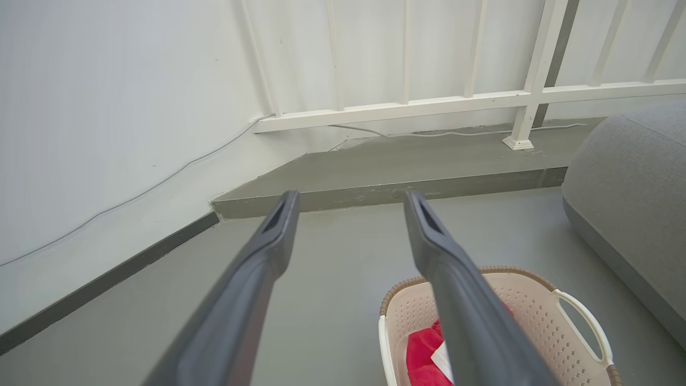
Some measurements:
Prompt: Which is at a greater distance from the camera, the spot at (x=548, y=274) or the spot at (x=318, y=65)?
Response: spot at (x=318, y=65)

Prompt: How far is it from the spot at (x=218, y=243) over to the spot at (x=548, y=274), in cm? Leave out the unit.
Response: 80.9

Prompt: please estimate depth for the spot at (x=574, y=53)
Answer in cm. Leave out the unit.
Response: 84.1

Prompt: Does the spot at (x=218, y=243) fall at a range of less than 40 cm from the camera? (yes/no)
Response: no

Prompt: Camera distance of the spot at (x=127, y=99), in cm? Leave out the unit.
Response: 53.9

Prompt: Figure out whether the spot at (x=164, y=78) or the spot at (x=176, y=239) is nearer the camera.
Response: spot at (x=164, y=78)

Prompt: Can you estimate how far the spot at (x=164, y=78) is from the spot at (x=176, y=239), in cm? Leave out the unit.
Response: 42.5

